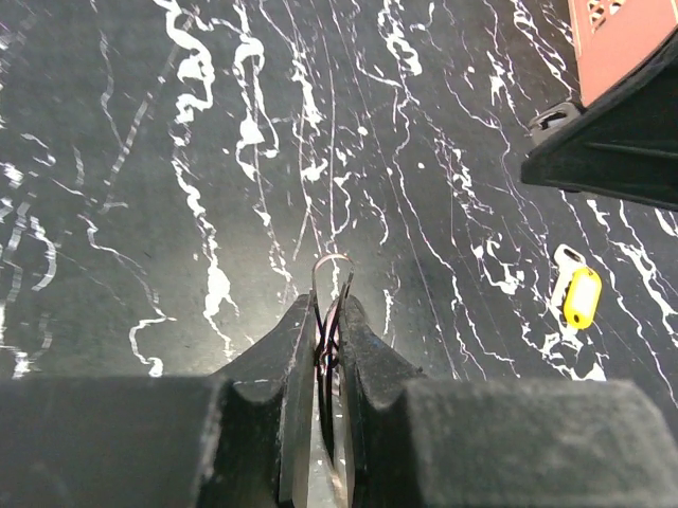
Question: Need the farther of the small yellow key at (582, 297) and the surface at (61, 207) from the camera. Tell me briefly.
Answer: The small yellow key at (582, 297).

Question: Depth of the surface at (599, 51) from the viewer (inches)? Tell me briefly.
Answer: The camera is 14.9 inches from the surface at (599, 51).

Question: From where the camera is, is the surface at (260, 391) the more distant one compared to the surface at (232, 180)? True or false?
Answer: False

